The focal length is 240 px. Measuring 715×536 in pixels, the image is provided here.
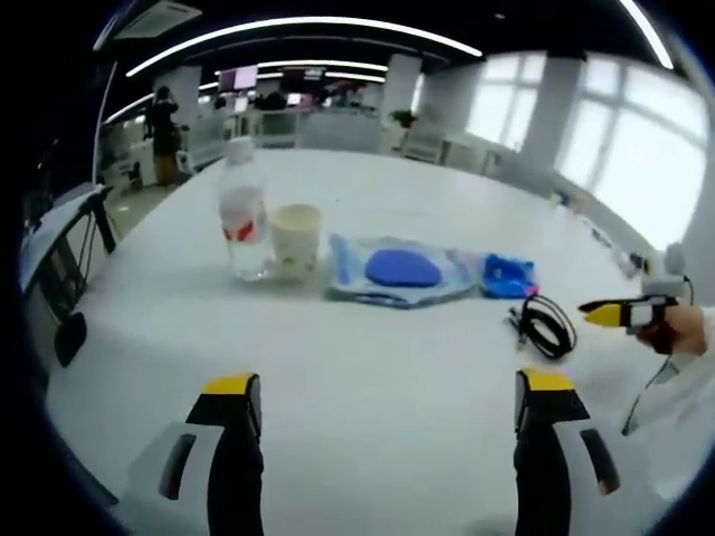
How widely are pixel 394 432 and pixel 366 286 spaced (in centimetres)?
17.8

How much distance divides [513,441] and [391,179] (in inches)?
28.37

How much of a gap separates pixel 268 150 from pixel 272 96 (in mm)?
2603

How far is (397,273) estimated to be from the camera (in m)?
0.328

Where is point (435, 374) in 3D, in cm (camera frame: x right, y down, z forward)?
(5.7, 10.4, 22.9)

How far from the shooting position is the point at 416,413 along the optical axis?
19.2cm

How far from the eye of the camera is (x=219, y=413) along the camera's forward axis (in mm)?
63

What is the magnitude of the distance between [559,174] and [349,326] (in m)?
2.810

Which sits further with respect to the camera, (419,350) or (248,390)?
(419,350)

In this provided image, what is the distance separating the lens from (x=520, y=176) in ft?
7.983

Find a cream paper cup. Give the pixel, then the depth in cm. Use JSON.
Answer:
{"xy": [296, 239], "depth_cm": 24.9}

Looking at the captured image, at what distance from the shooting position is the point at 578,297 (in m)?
0.395

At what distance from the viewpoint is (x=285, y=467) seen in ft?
0.434

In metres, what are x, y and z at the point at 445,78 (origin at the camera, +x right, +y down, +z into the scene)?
(1.484, -4.530, 3.930)

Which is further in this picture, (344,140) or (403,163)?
(344,140)

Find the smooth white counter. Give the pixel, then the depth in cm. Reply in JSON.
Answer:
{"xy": [370, 367], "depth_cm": 22.5}

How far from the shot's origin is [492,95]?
8.953ft

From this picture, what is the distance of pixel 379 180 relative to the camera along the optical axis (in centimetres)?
67.7

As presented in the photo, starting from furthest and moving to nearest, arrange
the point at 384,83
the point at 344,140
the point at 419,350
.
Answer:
the point at 384,83 > the point at 344,140 > the point at 419,350
